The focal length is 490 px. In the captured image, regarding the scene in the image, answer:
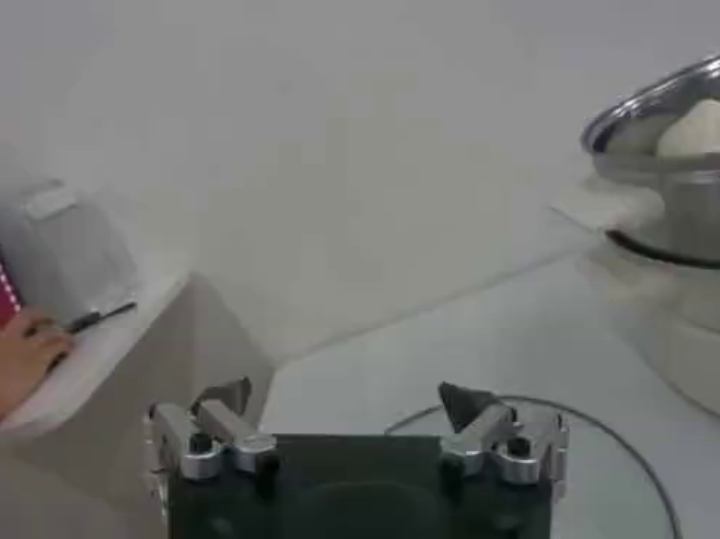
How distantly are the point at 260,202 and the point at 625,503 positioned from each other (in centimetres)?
54.3

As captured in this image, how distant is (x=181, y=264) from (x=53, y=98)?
0.291 m

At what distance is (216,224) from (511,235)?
0.428 metres

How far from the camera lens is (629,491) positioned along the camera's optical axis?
365mm

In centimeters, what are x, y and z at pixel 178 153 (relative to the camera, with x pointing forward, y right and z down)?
(66.9, -25.9, -16.6)

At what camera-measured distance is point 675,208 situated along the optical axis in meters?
0.314

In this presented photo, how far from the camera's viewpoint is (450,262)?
0.721 metres

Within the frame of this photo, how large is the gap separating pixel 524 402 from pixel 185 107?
1.827 feet

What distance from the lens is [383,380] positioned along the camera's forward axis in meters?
0.619

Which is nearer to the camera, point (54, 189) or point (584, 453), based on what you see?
point (584, 453)

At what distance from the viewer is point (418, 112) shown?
0.646 metres

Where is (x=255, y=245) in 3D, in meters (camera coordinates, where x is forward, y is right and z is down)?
(0.719, -0.157, -0.036)

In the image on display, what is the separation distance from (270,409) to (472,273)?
1.155 feet

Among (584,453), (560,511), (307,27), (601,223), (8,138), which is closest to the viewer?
(601,223)

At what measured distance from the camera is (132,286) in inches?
28.62

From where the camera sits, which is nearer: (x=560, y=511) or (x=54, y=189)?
(x=560, y=511)

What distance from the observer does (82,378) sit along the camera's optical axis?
1.504 ft

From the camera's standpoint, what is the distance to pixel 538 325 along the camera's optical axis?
23.29 inches

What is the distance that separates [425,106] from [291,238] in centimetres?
26.2

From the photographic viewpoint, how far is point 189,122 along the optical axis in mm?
653

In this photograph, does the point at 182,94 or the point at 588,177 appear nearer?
the point at 588,177

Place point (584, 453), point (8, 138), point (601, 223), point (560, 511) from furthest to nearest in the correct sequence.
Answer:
1. point (8, 138)
2. point (584, 453)
3. point (560, 511)
4. point (601, 223)

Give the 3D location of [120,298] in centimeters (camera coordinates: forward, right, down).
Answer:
(69.6, -35.8, 4.3)
